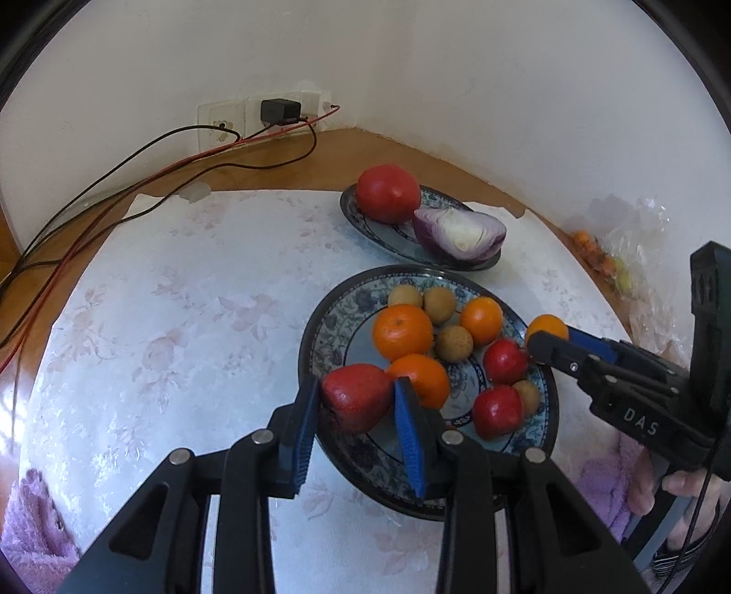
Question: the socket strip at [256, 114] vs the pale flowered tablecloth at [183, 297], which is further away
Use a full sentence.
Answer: Of the socket strip at [256, 114] and the pale flowered tablecloth at [183, 297], the one with the larger depth is the socket strip.

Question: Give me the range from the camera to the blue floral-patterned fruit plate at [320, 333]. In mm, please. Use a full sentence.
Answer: The blue floral-patterned fruit plate at [320, 333] sits 161 mm from the camera.

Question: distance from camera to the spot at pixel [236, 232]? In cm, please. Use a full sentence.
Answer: From the lens, the spot at pixel [236, 232] is about 23.6 cm away.

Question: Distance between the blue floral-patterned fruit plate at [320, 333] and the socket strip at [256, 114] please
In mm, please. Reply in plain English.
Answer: Straight-line distance, the blue floral-patterned fruit plate at [320, 333] to the socket strip at [256, 114]: 450 mm.

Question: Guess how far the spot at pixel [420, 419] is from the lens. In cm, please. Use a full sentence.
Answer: In camera coordinates, the spot at pixel [420, 419] has a depth of 8.7 cm.

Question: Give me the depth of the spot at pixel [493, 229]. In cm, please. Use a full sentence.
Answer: The spot at pixel [493, 229] lies at roughly 20.6 cm from the camera.

